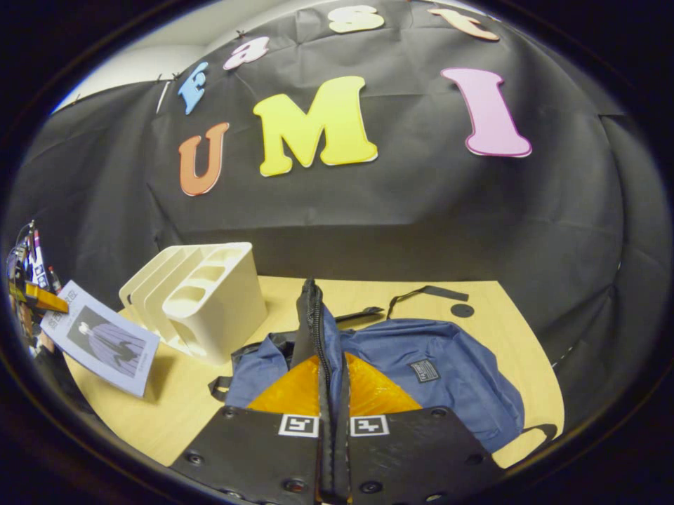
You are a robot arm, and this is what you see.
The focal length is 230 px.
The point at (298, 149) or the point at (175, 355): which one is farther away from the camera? The point at (298, 149).
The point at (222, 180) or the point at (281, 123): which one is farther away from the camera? The point at (222, 180).
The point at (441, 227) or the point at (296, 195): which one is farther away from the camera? The point at (296, 195).
